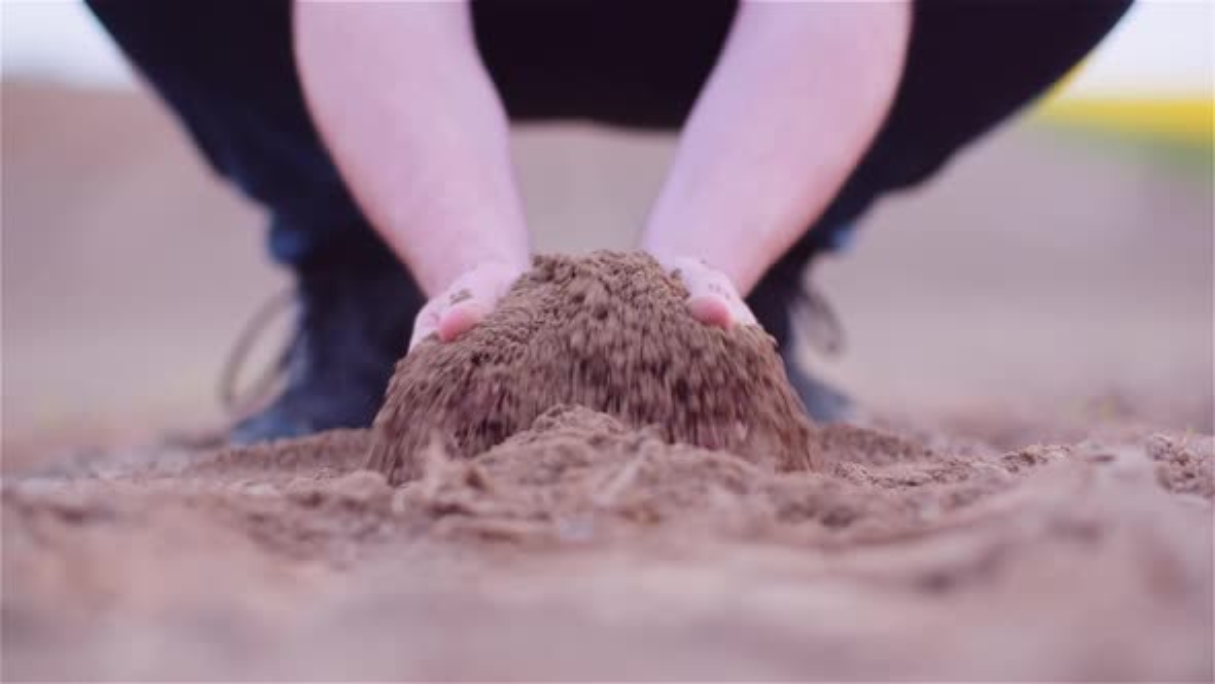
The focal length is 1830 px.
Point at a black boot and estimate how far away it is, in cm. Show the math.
Location: (338, 347)
Edges: (281, 437), (392, 258)
Size in pixels = sqrt((392 - 281)**2 + (437 - 258)**2) = 211 px
True size ~ 14.0 cm
Distance = focal length * true size / size in pixels = 1830 * 14.0 / 211 = 121.4 cm
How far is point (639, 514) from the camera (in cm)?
64.6
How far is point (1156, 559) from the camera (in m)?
0.60
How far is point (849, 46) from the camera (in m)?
0.89
